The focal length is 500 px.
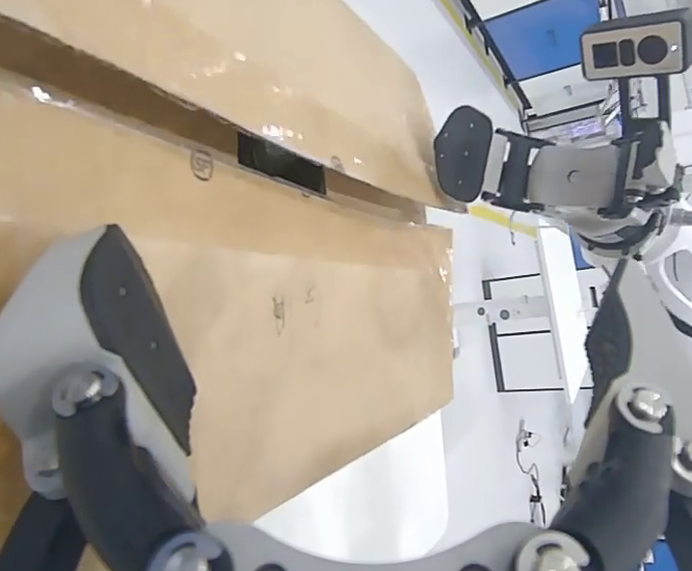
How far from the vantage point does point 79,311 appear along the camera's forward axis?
8.8cm

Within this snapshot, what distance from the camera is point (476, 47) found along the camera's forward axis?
3882mm

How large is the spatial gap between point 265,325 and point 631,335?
0.417 feet

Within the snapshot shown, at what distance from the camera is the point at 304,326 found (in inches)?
8.35

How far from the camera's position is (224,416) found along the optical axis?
0.167 meters

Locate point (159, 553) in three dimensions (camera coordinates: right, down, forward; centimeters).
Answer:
(-2.3, 3.3, 6.5)

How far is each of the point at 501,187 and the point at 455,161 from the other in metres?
0.037

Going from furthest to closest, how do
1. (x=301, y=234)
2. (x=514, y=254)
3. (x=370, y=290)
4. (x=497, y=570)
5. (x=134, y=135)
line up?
(x=514, y=254) > (x=370, y=290) > (x=301, y=234) > (x=134, y=135) > (x=497, y=570)

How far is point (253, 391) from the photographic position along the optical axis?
0.594ft

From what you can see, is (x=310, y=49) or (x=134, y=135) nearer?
(x=134, y=135)

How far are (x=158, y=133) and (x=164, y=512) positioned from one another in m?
0.117

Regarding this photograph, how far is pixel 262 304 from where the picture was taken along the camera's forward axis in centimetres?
18.8

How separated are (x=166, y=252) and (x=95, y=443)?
0.081m

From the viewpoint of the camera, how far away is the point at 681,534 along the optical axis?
76 mm

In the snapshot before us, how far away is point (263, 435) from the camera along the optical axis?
18.3cm

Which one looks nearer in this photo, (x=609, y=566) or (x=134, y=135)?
(x=609, y=566)

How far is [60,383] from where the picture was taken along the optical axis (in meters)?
0.083

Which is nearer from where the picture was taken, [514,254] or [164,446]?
[164,446]

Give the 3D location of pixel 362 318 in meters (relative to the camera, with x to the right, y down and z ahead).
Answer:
(0.009, 0.016, 0.255)

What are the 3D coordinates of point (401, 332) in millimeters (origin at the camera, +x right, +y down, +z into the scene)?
(33, 27, 292)

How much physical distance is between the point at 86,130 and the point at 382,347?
18.2 centimetres

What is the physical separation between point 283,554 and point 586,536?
0.130 ft

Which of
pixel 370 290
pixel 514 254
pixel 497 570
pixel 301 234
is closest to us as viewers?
pixel 497 570
